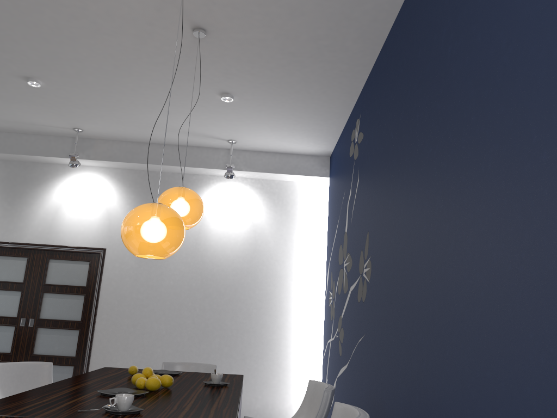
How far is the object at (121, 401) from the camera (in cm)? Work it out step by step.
Edges: (109, 400), (133, 400)
Actual size ≈ 10.8 cm
Size in the image = 133 − 109 = 24 px
Focal length ≈ 480 px
Distance from the camera = focal length × actual size ÷ size in the image = 480 × 10.8 ÷ 24 = 216.0 cm
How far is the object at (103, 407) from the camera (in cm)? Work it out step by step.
Edges: (78, 412), (112, 405)
Actual size ≈ 15.4 cm
Size in the image = √((112 − 78)² + (412 − 405)²) = 35 px
Distance from the camera = focal length × actual size ÷ size in the image = 480 × 15.4 ÷ 35 = 211.2 cm
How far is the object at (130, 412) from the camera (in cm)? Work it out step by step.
Edges: (105, 411), (143, 409)
Actual size ≈ 17.2 cm
Size in the image = √((143 − 105)² + (411 − 409)²) = 38 px
Distance from the camera = focal length × actual size ÷ size in the image = 480 × 17.2 ÷ 38 = 217.3 cm
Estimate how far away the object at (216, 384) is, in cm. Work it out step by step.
Edges: (203, 383), (229, 384)
Actual size ≈ 17.0 cm
Size in the image = √((229 − 203)² + (384 − 383)²) = 26 px
Distance from the camera = focal length × actual size ÷ size in the image = 480 × 17.0 ÷ 26 = 313.8 cm
